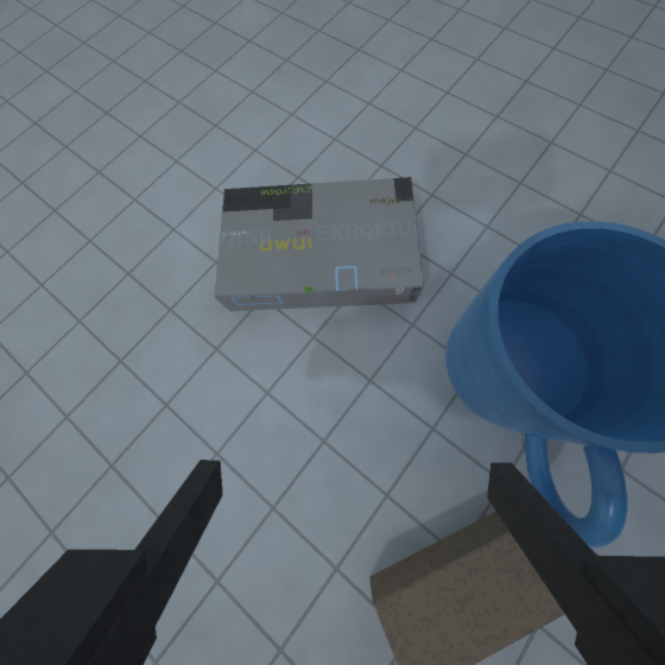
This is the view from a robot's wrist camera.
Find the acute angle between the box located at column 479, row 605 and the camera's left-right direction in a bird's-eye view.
25°
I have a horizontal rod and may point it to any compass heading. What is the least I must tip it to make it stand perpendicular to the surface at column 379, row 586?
0°
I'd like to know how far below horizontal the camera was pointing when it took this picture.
73°
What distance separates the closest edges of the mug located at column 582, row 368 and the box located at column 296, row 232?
1 inch
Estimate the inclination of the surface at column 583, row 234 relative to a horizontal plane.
87°
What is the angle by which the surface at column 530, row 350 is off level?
0°
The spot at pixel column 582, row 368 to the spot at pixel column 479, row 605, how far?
5 inches
